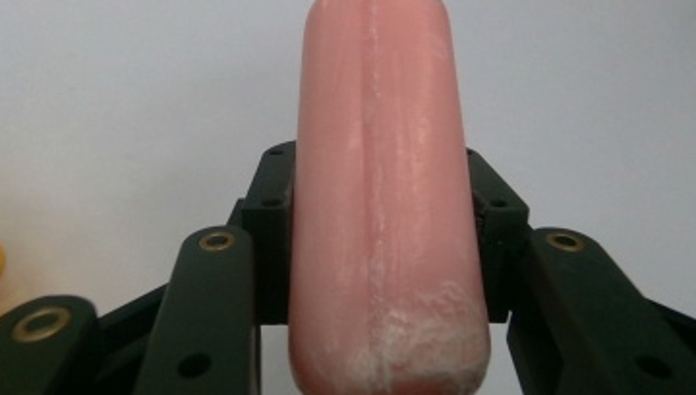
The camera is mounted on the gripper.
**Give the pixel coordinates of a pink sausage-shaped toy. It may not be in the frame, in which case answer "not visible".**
(379, 194)

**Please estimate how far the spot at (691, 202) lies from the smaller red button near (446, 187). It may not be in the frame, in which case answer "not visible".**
not visible

